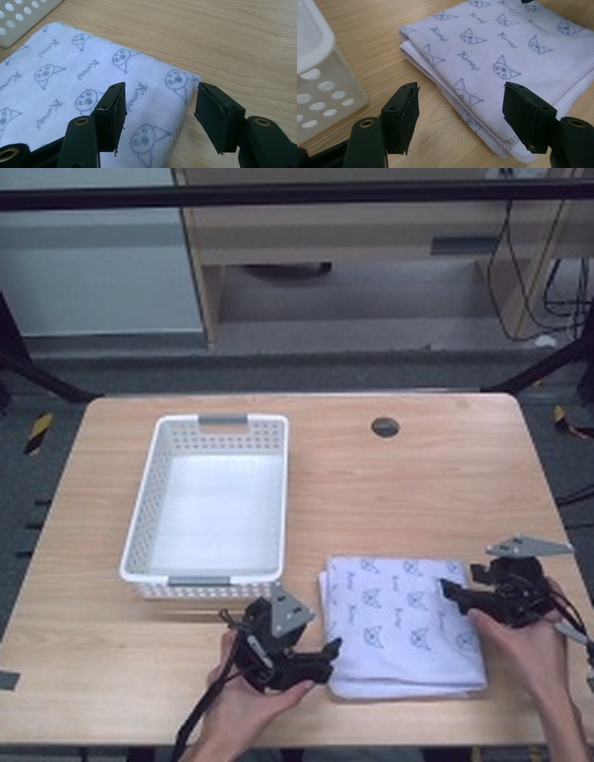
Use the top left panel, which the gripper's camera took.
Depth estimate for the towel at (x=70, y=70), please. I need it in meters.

approximately 0.147 meters

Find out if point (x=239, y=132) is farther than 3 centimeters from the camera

yes

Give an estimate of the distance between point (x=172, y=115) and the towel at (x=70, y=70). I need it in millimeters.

approximately 106 millimeters

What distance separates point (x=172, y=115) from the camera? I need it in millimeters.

approximately 110 millimeters

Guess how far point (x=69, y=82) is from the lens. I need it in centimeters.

approximately 13.9 centimeters

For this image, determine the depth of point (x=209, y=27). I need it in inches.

approximately 7.2 inches

